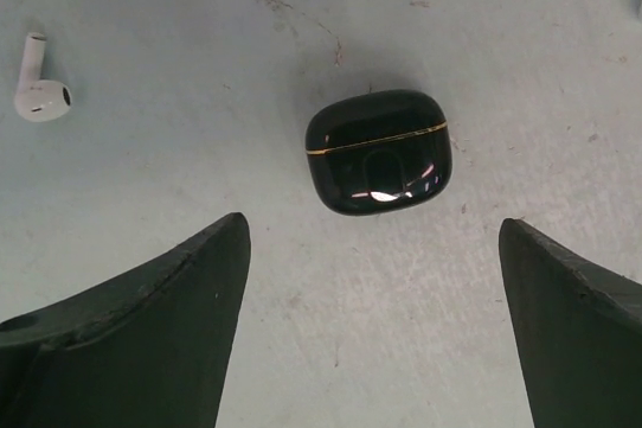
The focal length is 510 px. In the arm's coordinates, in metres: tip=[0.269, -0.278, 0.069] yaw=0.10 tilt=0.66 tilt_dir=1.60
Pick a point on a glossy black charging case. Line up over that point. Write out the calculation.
Glossy black charging case: pixel (376, 138)
Spot straight below the gripper: (365, 194)
Error right in the picture ≈ 0.004 m
Error up in the picture ≈ 0.021 m
Picture right, in the arm's axes = (cos(yaw), sin(yaw)) = (cos(0.10), sin(0.10)) = (0.995, 0.100)
Picture up, in the arm's axes = (-sin(yaw), cos(yaw)) = (-0.100, 0.995)
Move = error right × picture right + error up × picture up = 0.004 × (0.995, 0.100) + 0.021 × (-0.100, 0.995) = (0.002, 0.021) m
Target = tip + move = (0.269, -0.278) + (0.002, 0.021) = (0.271, -0.257) m
Length of the move = √(0.002² + 0.021²) = 0.021 m
Lined up before moving (within 0.02 m)? 0.021 ≥ 0.02, so no
